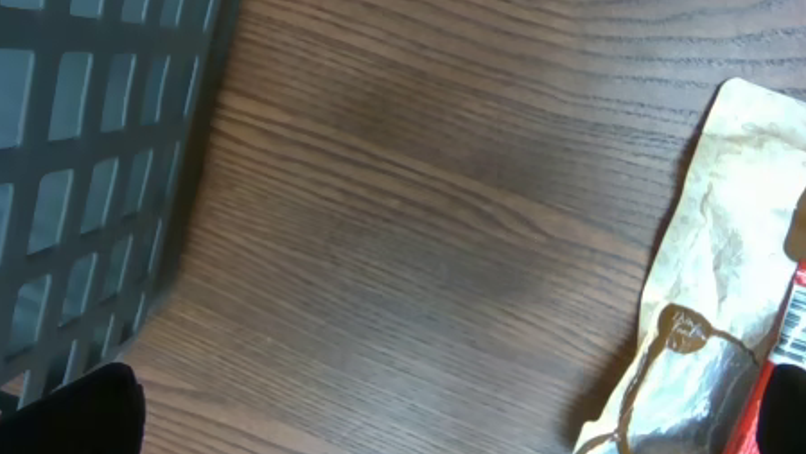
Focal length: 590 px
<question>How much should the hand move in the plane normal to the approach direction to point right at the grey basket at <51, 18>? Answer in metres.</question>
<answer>Left: 0.097 metres and up: 0.048 metres</answer>
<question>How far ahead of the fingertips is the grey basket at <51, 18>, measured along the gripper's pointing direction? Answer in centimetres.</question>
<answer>7.7 centimetres</answer>
